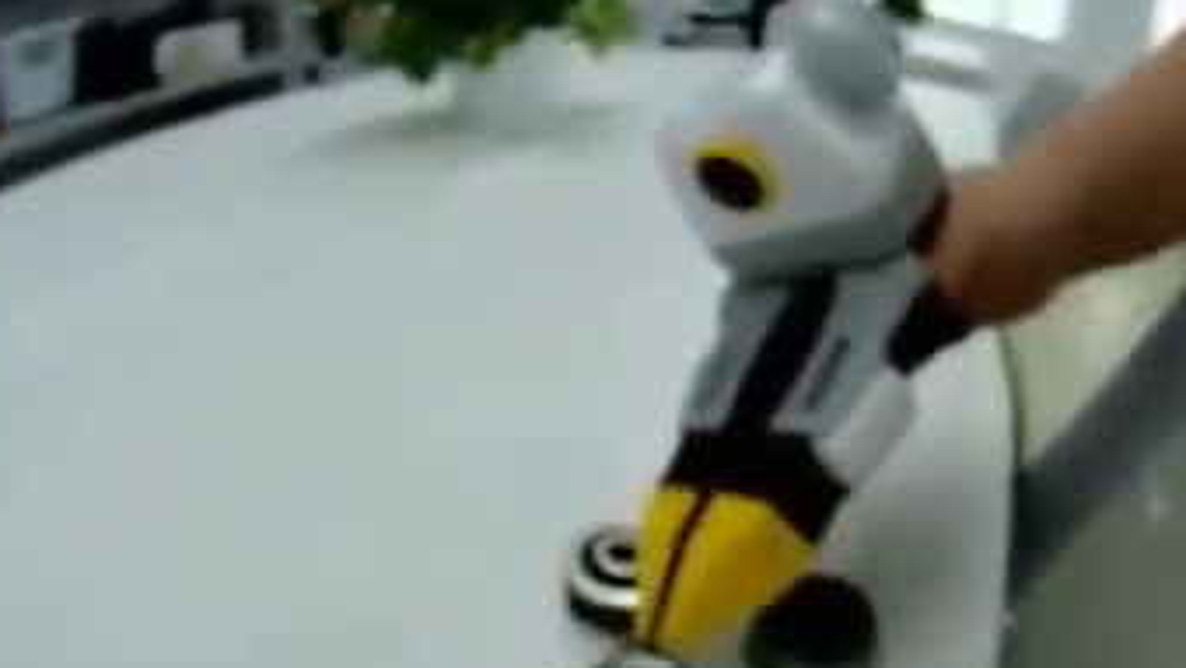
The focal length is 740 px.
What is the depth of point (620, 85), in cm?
117.5
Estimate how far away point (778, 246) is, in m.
0.23
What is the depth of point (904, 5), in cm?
334.6
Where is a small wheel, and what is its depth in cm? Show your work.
Location: (606, 564)
Opposite edges: (601, 529), (601, 631)
Size in the image = 631 − 529 = 102 px
Physical size ≈ 3.6 cm
Depth = focal length × physical size ÷ size in the image = 740 × 3.6 ÷ 102 = 26.1 cm
